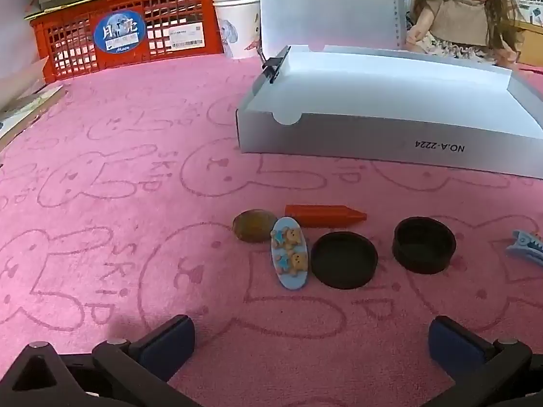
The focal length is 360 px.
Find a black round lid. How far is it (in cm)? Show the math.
Pixel: (344, 261)
Edge pixels: (310, 260), (377, 260)
Size in pixels = 377 - 310 = 67 px
Actual size ≈ 3.4 cm
Depth = focal length × actual size / size in pixels = 360 × 3.4 / 67 = 18.3 cm
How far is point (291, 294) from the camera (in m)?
0.172
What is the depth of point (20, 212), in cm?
21.9
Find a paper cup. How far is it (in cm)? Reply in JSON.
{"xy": [236, 14], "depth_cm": 44.5}
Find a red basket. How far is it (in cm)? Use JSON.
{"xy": [169, 3], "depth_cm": 46.8}
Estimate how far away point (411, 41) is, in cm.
48.1
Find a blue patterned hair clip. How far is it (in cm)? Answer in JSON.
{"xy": [527, 245], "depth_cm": 18.2}
